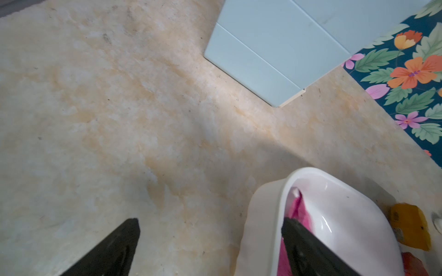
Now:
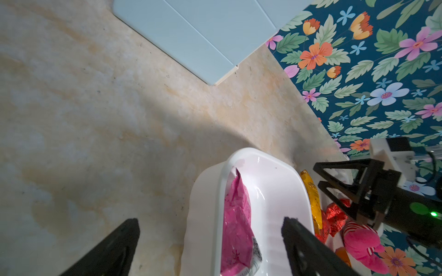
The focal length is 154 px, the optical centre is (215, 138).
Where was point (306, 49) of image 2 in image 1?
[401, 65]
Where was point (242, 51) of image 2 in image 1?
[310, 75]
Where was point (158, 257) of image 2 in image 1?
[217, 252]
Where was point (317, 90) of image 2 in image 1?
[421, 114]
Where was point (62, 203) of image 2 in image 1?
[161, 185]
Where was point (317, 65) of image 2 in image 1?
[419, 83]
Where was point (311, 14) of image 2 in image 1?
[407, 26]
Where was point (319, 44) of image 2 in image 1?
[423, 58]
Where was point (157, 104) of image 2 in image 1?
[227, 121]
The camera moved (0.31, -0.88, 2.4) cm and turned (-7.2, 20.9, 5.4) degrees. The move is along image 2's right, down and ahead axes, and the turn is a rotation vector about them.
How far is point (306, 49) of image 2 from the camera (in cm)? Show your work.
Match in image 1: (401, 65)
Lens distortion: small, but non-square pixels can throw off triangulation
Depth by eye ~ 42.5 cm
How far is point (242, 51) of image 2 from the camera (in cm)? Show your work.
Match in image 1: (310, 75)
Lens distortion: small, but non-square pixels can throw off triangulation
Depth by eye ~ 16.6 cm
